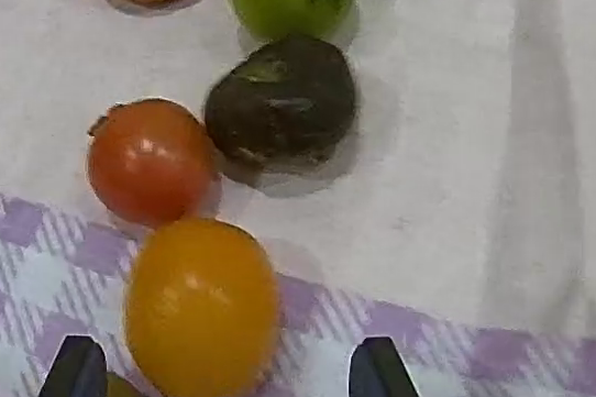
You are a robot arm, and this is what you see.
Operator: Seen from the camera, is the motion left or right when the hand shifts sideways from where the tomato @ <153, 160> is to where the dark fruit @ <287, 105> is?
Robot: Right.
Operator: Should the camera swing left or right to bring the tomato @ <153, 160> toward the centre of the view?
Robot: Left.
